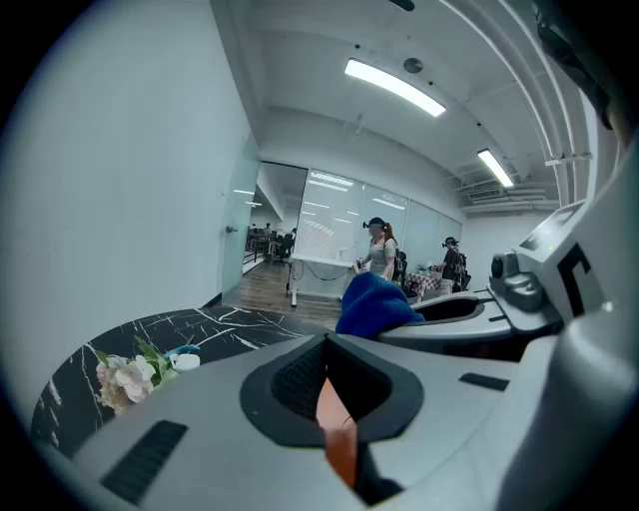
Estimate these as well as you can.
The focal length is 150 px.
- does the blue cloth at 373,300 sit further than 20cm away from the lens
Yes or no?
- No.
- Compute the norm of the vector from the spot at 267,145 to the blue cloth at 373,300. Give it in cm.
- About 303.6cm.
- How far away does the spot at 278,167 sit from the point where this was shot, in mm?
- About 2392mm.
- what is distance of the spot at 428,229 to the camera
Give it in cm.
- About 279.0cm.
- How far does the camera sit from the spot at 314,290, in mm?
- About 2486mm.
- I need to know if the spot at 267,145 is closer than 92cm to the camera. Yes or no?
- No.
